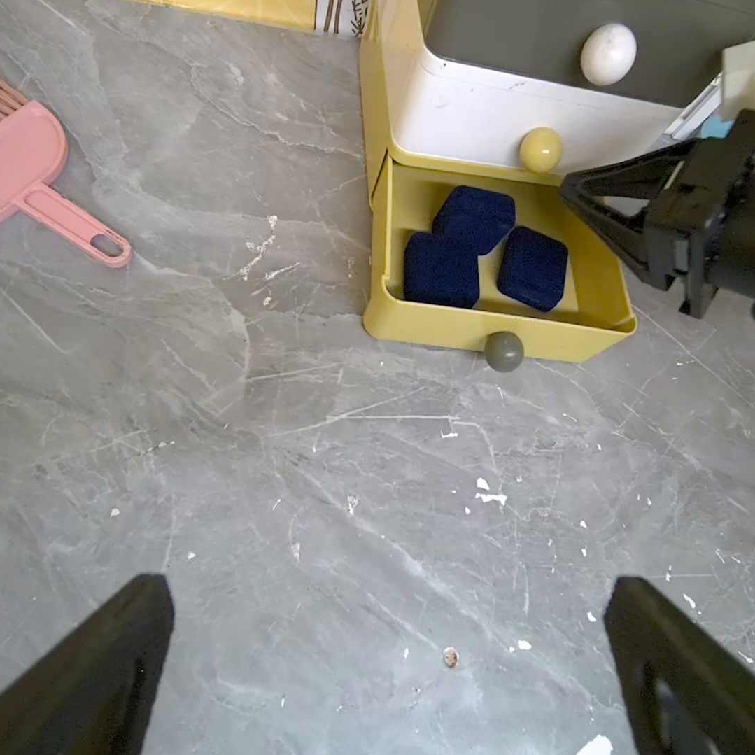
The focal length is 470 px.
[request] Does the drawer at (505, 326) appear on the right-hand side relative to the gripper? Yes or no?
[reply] Yes.
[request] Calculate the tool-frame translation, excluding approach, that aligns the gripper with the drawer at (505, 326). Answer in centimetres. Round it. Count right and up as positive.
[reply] [9, -6]
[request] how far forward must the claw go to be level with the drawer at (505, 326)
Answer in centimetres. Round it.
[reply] 25
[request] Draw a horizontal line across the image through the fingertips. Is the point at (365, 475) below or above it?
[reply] Above.
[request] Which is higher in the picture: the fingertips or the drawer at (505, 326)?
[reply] The drawer at (505, 326).
